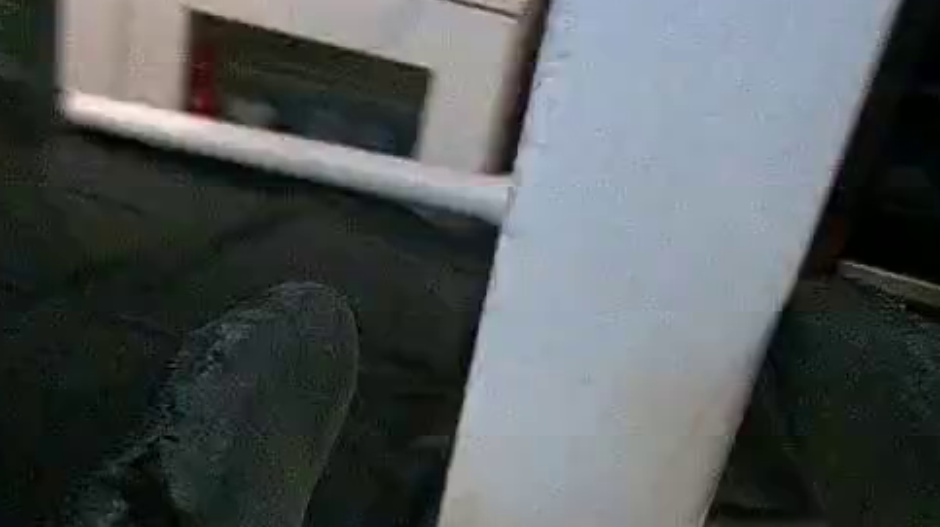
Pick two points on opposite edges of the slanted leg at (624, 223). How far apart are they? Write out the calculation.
Real size ≈ 3.5 cm
Edges: (516, 183), (793, 286)
Size in pixels = √((793 − 516)² + (286 − 183)²) = 296 px
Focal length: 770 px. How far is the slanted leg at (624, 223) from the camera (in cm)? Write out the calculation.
Distance = focal length × real size / size in pixels = 770 × 3.5 / 296 = 9.1 cm
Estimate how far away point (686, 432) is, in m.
0.10
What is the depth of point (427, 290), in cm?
49.1
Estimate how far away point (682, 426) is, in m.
0.10
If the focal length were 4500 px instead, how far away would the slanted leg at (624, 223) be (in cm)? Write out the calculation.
Distance = focal length × real size / size in pixels = 4500 × 3.5 / 296 = 53.2 cm
